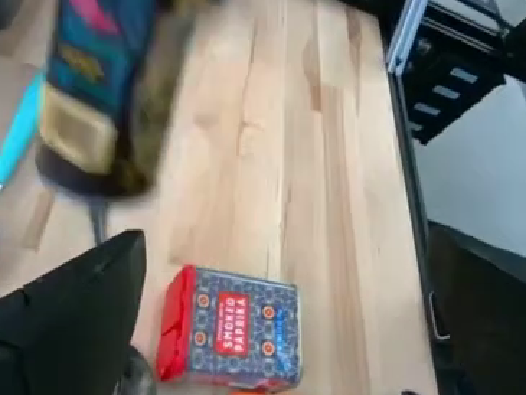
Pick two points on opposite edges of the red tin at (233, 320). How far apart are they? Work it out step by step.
Physical span ≈ 6.6 cm
Edge pixels: (226, 385), (239, 275)
Span in the image = √((239 - 226)² + (385 - 275)²) = 111 px
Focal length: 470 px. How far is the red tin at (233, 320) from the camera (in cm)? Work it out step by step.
Distance from the camera = focal length × physical span / span in the image = 470 × 6.6 / 111 = 27.9 cm
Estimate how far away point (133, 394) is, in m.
0.26
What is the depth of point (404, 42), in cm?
59.2
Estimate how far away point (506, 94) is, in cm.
249.0
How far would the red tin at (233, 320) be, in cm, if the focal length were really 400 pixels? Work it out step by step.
Distance from the camera = focal length × physical span / span in the image = 400 × 6.6 / 111 = 23.8 cm
